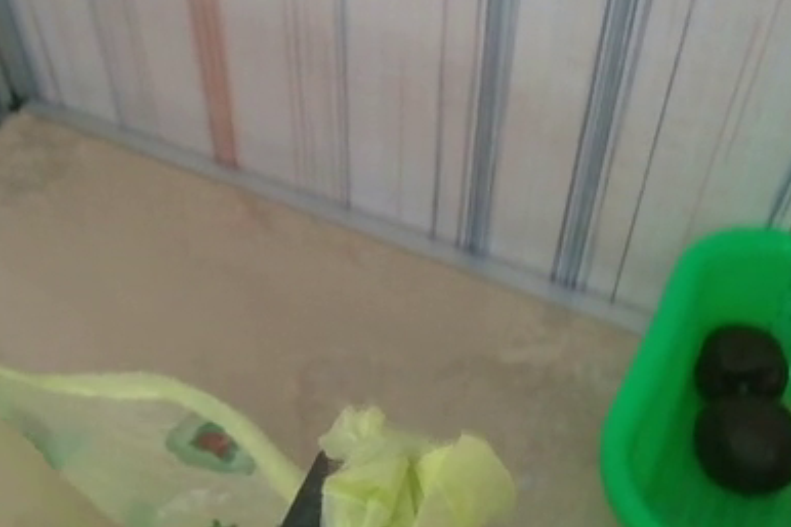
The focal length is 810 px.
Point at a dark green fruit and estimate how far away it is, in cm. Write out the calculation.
Pixel: (748, 443)
Endpoints: (750, 396), (750, 495)
Size in the image = 495 − 396 = 99 px
Physical size ≈ 5.8 cm
Distance from the camera = focal length × physical size ÷ size in the image = 810 × 5.8 ÷ 99 = 47.5 cm
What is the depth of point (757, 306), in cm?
55.8
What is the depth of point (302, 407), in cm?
57.3
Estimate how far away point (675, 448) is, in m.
0.527
